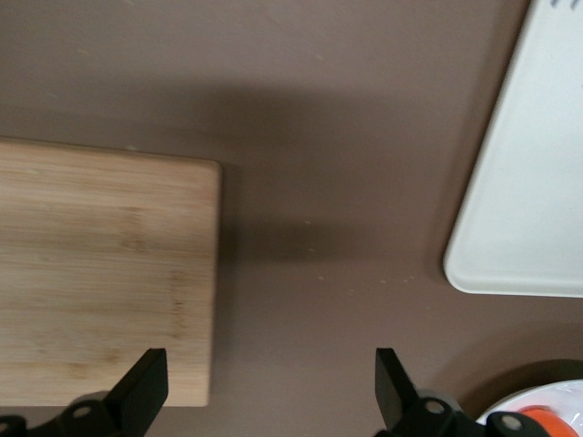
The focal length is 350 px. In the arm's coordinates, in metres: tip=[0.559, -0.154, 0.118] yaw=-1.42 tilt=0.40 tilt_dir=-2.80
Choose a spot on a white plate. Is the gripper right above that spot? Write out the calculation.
White plate: pixel (561, 396)
Where the gripper would land: (266, 228)
Gap right in the picture: about 0.320 m
Gap up in the picture: about -0.233 m
Picture right, in the arm's axes = (cos(yaw), sin(yaw)) = (cos(-1.42), sin(-1.42)) = (0.150, -0.989)
Picture up, in the arm's axes = (-sin(yaw), cos(yaw)) = (0.989, 0.150)
Move = gap right * picture right + gap up * picture up = 0.320 * (0.150, -0.989) + (-0.233) * (0.989, 0.150) = (-0.182, -0.351) m
Target = tip + move = (0.559, -0.154) + (-0.182, -0.351) = (0.377, -0.505) m
Length of the move = sqrt((-0.182)^2 + (-0.351)^2) = 0.395 m
Lined up (within 0.02 m)? 0.395 >= 0.02, so no
